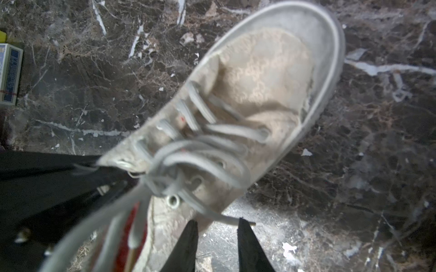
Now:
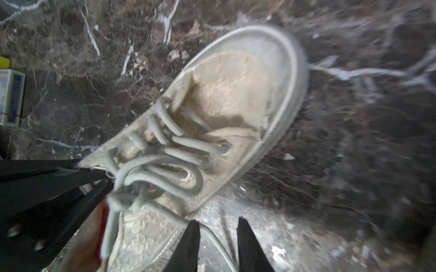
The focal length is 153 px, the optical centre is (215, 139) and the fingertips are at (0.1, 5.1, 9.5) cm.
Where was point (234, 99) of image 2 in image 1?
[265, 83]
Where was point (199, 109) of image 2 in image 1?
[225, 96]
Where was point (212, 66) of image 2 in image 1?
[242, 47]
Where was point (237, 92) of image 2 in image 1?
[269, 75]
